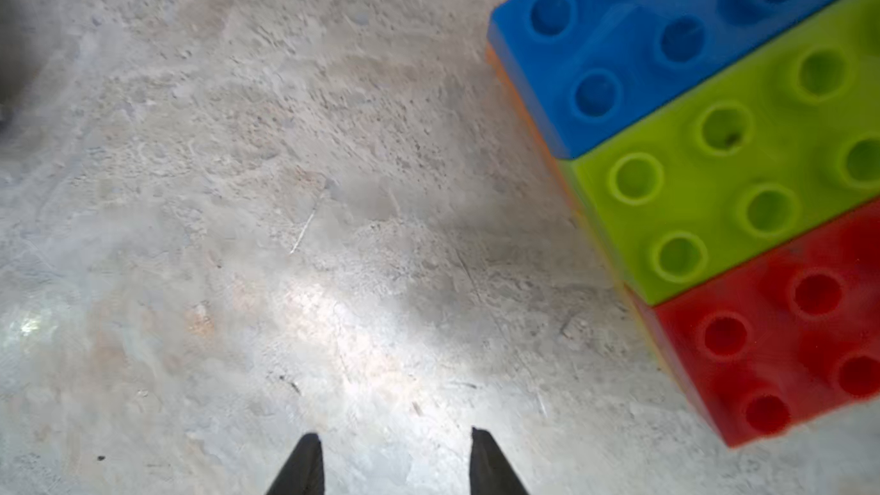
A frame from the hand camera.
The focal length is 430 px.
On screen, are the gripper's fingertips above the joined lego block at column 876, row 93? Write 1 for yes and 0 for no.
0

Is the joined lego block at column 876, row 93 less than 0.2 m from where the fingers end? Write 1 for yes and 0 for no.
1

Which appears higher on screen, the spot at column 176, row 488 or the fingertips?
the fingertips

